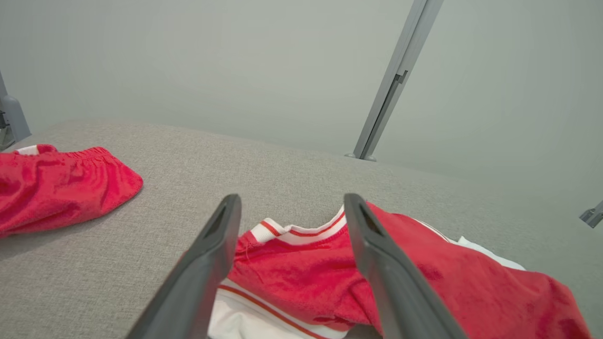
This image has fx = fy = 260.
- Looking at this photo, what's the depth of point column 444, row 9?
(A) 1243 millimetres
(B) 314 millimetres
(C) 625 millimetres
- C
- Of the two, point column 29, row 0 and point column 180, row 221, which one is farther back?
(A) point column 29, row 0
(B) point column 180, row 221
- A
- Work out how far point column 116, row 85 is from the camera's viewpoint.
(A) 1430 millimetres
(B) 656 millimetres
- B
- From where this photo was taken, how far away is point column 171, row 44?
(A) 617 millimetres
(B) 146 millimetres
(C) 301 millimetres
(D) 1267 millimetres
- A
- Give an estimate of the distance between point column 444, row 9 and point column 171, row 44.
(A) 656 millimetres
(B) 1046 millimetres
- A
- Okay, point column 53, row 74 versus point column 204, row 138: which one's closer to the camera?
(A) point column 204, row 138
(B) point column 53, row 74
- A
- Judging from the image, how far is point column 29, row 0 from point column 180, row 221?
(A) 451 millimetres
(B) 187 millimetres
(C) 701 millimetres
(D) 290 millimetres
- C
